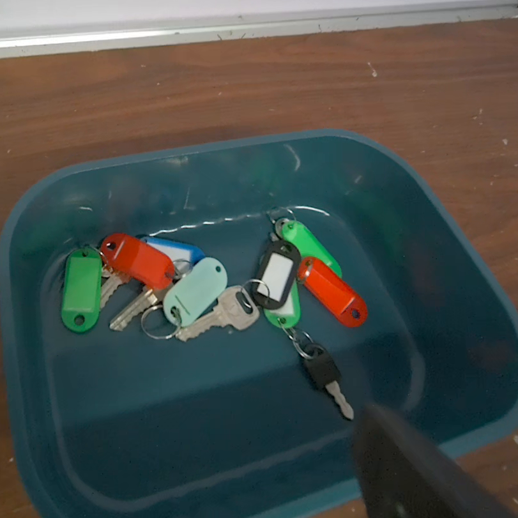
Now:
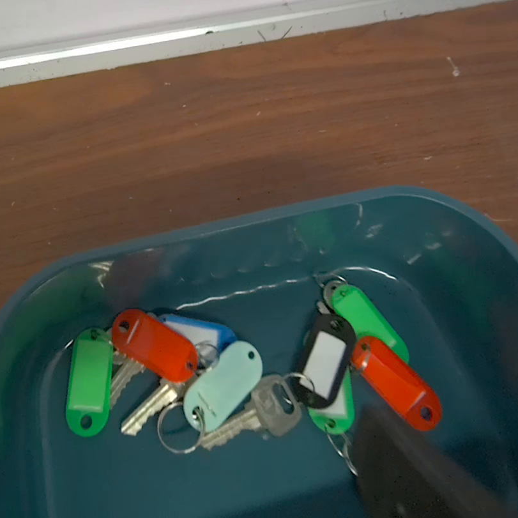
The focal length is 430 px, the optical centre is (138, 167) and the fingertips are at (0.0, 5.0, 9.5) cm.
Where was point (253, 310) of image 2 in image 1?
[218, 237]
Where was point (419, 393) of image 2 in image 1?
[350, 299]
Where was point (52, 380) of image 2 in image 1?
[48, 289]
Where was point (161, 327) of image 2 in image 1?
[143, 246]
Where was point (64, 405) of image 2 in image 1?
[59, 308]
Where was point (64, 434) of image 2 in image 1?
[60, 330]
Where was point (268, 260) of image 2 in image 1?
[230, 196]
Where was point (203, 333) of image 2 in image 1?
[178, 252]
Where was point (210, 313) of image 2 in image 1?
[183, 238]
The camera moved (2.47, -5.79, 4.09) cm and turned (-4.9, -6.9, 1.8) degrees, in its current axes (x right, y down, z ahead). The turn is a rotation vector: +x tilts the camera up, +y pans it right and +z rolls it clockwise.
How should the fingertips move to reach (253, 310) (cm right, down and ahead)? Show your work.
Match in image 1: (218, 237)
Lens distortion: small
With the camera's turn undone = (218, 237) rotated by (4.9, 6.9, -1.8) degrees = (274, 198)
Parallax in y = 198 - 310 = -112 px
Pixels from centre = 198 - 167 = 31 px
Depth = (focal length × move down - pixels from centre × move ahead) / parallax = (430 × (-5.79) - 31 × 4.09) / (-112) = (-2489.7 - 126.79) / (-112) = -2616.49 / (-112) = 23.4 cm
Right of the camera ≈ 6.2 cm
Down from the camera ≈ 7.2 cm
From the fingertips = (right, down, depth) - fingertips = (6.2, 7.2, 23.4) - (0.0, 5.0, 9.5) = (6.2, 2.2, 13.9) cm
Would the fingertips close on that exact spot? no
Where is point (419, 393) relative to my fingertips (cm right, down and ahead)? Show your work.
Match in image 1: (350, 299)
Lens distortion: small
With the camera's turn undone = (350, 299) rotated by (4.9, 6.9, -1.8) degrees = (417, 260)
Parallax in y = 260 - 393 = -133 px
Pixels from centre = 260 - 167 = 93 px
Depth = (focal length × move down - pixels from centre × move ahead) / parallax = (430 × (-5.79) - 93 × 4.09) / (-133) = (-2489.7 - 380.37) / (-133) = -2870.07 / (-133) = 21.6 cm
Right of the camera ≈ 14.1 cm
Down from the camera ≈ 10.6 cm
From the fingertips = (right, down, depth) - fingertips = (14.1, 10.6, 21.6) - (0.0, 5.0, 9.5) = (14.1, 5.6, 12.1) cm
Would the fingertips close on that exact spot? no
